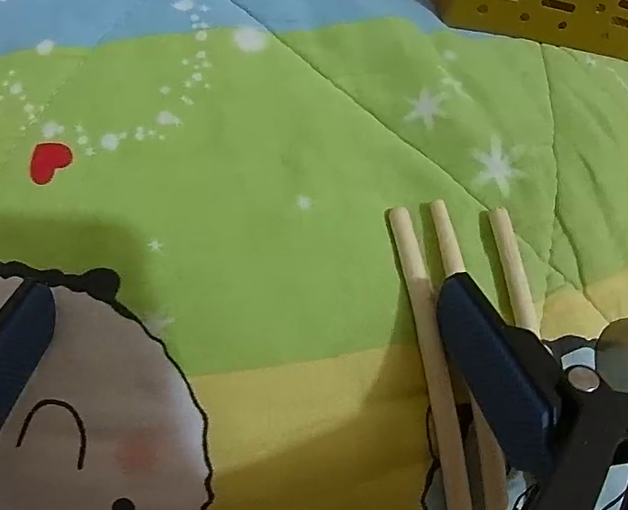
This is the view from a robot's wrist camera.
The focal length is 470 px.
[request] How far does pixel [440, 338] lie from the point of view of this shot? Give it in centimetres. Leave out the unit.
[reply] 11.9
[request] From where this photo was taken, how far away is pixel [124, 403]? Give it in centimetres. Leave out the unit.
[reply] 10.2
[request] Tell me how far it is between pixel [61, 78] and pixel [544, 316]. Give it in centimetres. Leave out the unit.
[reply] 17.5
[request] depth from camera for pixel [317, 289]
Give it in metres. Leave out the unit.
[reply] 0.122
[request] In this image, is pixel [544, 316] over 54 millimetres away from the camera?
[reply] yes
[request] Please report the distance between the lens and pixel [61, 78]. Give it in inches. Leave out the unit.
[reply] 5.4
